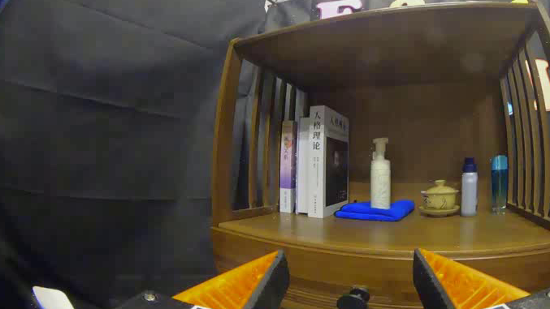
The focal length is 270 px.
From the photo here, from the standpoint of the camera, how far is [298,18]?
1254mm

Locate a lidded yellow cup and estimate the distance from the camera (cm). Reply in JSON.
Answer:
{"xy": [439, 199], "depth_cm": 44.9}

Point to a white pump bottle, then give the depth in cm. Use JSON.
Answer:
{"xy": [379, 174], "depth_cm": 53.9}

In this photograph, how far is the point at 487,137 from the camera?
0.49 metres

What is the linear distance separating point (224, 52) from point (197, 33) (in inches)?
7.20

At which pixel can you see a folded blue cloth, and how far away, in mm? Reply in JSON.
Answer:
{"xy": [370, 213], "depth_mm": 496}

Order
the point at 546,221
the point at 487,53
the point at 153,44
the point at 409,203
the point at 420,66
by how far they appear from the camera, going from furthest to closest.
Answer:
1. the point at 153,44
2. the point at 409,203
3. the point at 420,66
4. the point at 487,53
5. the point at 546,221

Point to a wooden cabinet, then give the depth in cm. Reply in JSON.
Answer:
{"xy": [391, 246], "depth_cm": 31.0}

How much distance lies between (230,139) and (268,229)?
19.6 centimetres

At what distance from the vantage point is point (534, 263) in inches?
6.75

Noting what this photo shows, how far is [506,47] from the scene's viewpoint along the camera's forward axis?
0.31 meters

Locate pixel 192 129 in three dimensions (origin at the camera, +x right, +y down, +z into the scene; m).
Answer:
(-0.354, -0.115, 1.093)

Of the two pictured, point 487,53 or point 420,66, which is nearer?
point 487,53

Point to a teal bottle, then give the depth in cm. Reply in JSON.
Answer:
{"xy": [498, 184], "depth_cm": 40.5}

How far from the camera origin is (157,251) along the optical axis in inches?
35.95

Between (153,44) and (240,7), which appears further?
(240,7)

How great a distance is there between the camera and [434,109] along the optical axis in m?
0.57

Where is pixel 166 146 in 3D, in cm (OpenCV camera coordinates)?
(-43.8, -3.1, 99.9)

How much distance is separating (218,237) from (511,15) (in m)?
0.63

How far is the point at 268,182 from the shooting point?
59.2 centimetres

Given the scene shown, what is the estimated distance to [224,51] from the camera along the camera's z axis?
122.3 centimetres

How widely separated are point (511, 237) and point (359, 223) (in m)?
0.28
